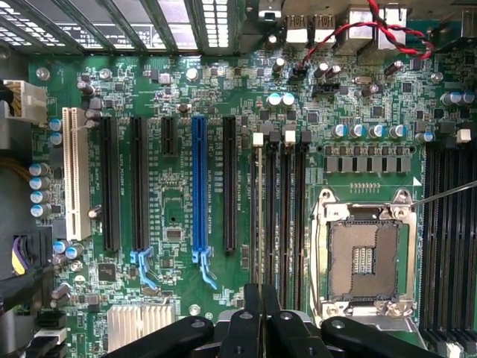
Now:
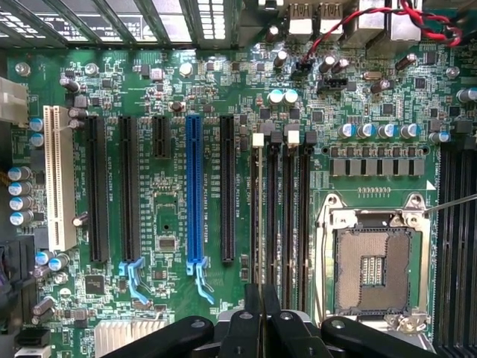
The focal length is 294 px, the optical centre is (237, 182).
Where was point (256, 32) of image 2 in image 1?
[256, 40]
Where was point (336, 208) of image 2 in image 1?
[330, 202]
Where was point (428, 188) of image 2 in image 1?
[414, 184]
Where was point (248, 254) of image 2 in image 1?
[248, 245]
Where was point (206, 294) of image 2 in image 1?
[209, 280]
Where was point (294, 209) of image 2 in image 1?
[290, 203]
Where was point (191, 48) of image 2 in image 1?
[197, 55]
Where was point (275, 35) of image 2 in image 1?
[273, 43]
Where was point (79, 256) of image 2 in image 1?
[93, 245]
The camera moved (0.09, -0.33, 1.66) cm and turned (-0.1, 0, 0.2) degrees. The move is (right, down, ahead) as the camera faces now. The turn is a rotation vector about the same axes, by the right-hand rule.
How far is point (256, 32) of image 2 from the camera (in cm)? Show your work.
In image 1: (256, 40)
Lens distortion: small
Corrected for the turn = (256, 40) rotated by (0.1, 0, -0.2) degrees = (256, 39)
Disparity in y = 39 - 32 = 7 px, too small to triangulate
Depth by eye ≈ 18.4 cm
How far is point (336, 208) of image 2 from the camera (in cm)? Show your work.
In image 1: (330, 202)
Lens distortion: small
Corrected for the turn = (330, 202) rotated by (0.1, 0, -0.2) degrees = (330, 201)
Disparity in y = 201 - 208 = -7 px, too small to triangulate
Depth by eye ≈ 19.1 cm
